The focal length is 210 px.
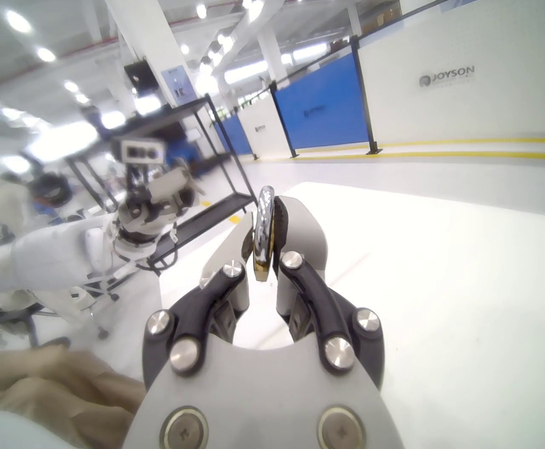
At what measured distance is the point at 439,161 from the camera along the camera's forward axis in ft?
5.27

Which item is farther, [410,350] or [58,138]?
[58,138]

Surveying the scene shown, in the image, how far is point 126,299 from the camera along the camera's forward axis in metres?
1.74

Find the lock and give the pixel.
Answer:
(261,242)

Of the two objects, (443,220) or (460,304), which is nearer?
(460,304)

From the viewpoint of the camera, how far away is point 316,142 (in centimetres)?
309.8

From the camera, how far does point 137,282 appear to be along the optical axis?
1901 mm

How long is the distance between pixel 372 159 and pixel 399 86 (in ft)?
2.31

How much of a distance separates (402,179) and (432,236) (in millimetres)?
1580

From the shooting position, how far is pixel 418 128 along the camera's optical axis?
1900mm

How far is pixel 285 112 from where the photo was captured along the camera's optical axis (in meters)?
3.22

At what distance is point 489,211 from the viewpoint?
0.33 meters

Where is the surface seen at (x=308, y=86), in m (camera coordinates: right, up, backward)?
(0.537, 1.703, -2.611)

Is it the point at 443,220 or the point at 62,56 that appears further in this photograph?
the point at 62,56

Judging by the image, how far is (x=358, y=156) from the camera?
240.0 centimetres

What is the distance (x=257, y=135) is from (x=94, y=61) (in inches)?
141.33

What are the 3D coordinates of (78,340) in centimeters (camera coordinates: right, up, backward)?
(-149.4, -98.2, -151.3)

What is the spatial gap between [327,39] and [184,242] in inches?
231.68
